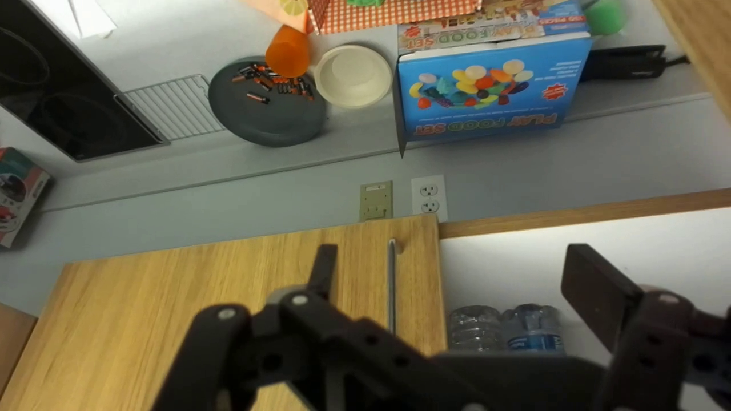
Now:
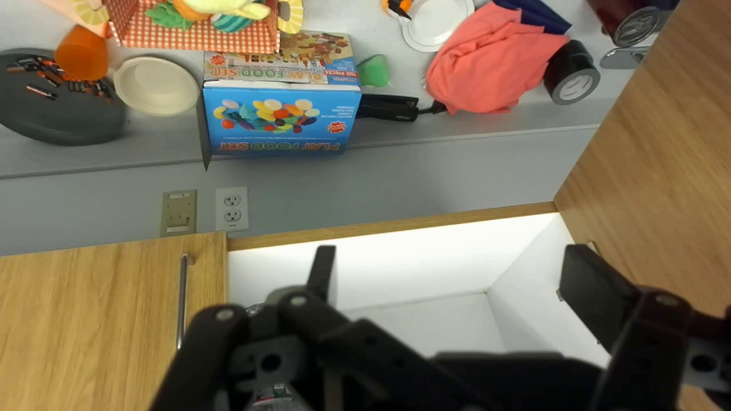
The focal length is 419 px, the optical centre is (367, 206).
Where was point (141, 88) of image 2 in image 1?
[338, 82]
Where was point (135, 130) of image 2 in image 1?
[334, 127]
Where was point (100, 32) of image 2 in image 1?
[302, 27]
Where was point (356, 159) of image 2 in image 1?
[576, 133]
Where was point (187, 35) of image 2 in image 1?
[380, 11]
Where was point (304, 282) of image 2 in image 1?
[530, 282]
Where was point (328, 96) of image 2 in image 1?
[545, 50]
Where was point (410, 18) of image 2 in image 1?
out of view
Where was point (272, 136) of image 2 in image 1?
[473, 113]
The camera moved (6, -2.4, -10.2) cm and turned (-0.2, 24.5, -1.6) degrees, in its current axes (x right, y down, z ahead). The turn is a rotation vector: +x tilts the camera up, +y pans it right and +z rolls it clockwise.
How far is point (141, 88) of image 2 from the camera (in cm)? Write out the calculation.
Same point in image 1: (338, 82)
Lens distortion: small
Corrected for the turn = (338, 82) rotated by (0.2, -24.5, 1.6) degrees = (144, 60)
Shift in y = 60 - 88 = -28 px
Pixels from centre = 60 - 206 = -146 px
Depth = (focal length × move down - pixels from centre × move ahead) / shift = (419 × (-2.4) - (-146) × (-10.2)) / (-28) = (-1005.6 - 1489.2) / (-28) = -2494.8 / (-28) = 89.1 cm
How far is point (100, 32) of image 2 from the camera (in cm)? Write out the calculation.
Same point in image 1: (302, 27)
Lens distortion: small
Corrected for the turn = (302, 27) rotated by (0.2, -24.5, 1.6) degrees = (98, -12)
Shift in y = -12 - 32 = -44 px
Pixels from centre = -12 - 206 = -218 px
Depth = (focal length × move down - pixels from centre × move ahead) / shift = (419 × (-2.4) - (-218) × (-10.2)) / (-44) = (-1005.6 - 2223.6) / (-44) = -3229.2 / (-44) = 73.4 cm
